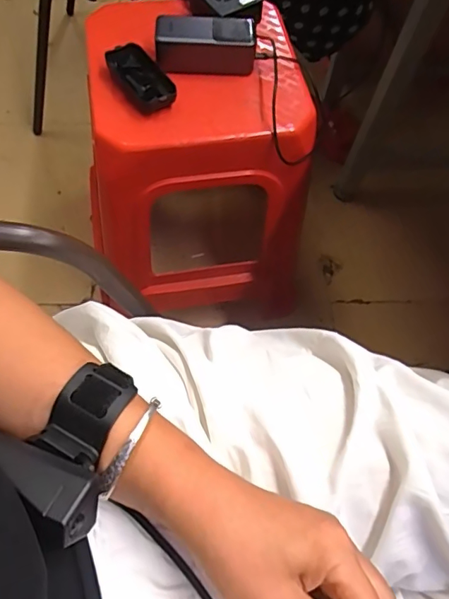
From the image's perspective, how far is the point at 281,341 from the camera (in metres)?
0.482

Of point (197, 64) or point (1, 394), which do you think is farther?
point (197, 64)

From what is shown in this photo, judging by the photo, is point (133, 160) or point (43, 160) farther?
point (43, 160)

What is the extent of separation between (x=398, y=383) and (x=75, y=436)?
9.64 inches

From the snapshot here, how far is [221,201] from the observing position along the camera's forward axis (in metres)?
1.152

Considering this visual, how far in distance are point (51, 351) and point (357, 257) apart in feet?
3.084

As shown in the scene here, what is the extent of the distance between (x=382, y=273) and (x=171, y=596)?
93.4 centimetres

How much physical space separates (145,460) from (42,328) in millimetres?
99

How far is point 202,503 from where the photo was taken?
258 millimetres

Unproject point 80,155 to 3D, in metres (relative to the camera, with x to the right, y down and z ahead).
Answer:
(-0.379, -0.378, 1.263)

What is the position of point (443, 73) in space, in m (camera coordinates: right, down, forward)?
(0.578, -0.597, 1.285)

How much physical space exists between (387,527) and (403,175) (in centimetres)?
105.0

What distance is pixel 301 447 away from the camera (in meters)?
0.357

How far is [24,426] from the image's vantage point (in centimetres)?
27.7

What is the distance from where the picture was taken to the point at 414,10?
2.509ft

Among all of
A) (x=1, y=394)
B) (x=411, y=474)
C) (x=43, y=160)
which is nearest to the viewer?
(x=1, y=394)

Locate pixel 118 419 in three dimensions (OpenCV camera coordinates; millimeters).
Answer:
(-58, 65, 269)

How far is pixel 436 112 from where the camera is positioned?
132.4cm

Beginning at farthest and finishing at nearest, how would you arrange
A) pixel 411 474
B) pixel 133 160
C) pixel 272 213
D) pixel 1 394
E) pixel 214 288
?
pixel 214 288 → pixel 272 213 → pixel 133 160 → pixel 411 474 → pixel 1 394

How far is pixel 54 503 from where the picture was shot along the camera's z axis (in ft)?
0.776

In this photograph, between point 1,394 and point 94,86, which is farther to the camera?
point 94,86

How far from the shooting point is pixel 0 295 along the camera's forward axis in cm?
29.1

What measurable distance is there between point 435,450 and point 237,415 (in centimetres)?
13.8
